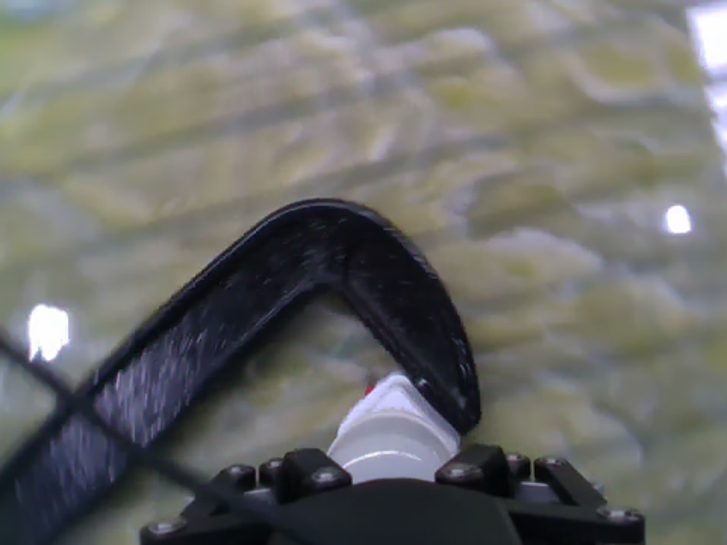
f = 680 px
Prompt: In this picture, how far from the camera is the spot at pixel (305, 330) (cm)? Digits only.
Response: 33.5

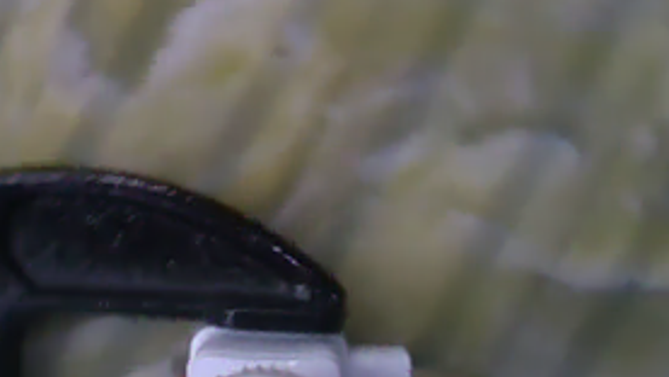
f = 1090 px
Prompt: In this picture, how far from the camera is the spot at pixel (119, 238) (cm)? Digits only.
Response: 30.6

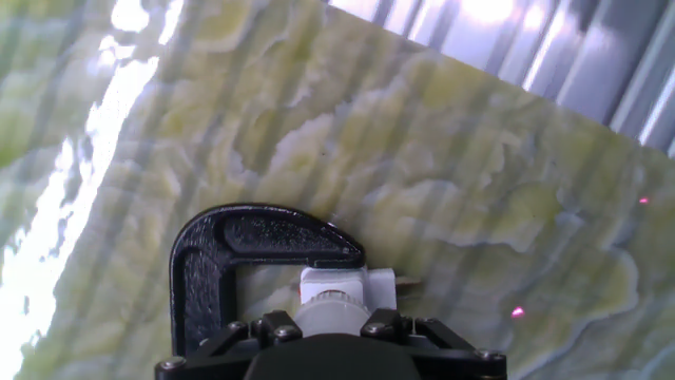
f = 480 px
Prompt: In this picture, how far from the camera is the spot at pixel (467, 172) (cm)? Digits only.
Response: 31.4

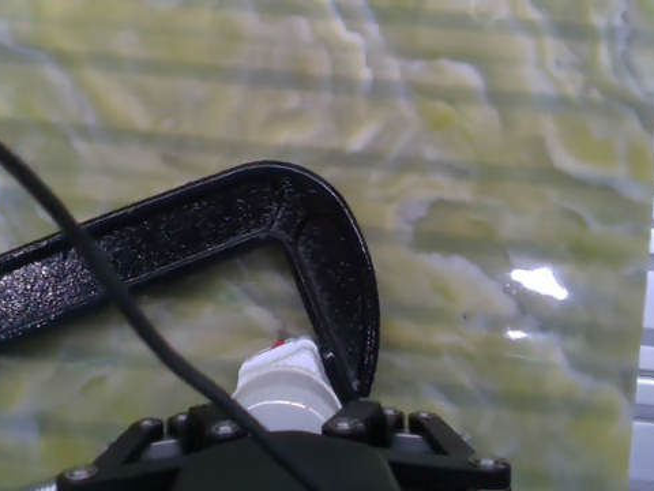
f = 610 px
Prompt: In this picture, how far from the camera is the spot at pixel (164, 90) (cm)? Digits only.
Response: 33.0

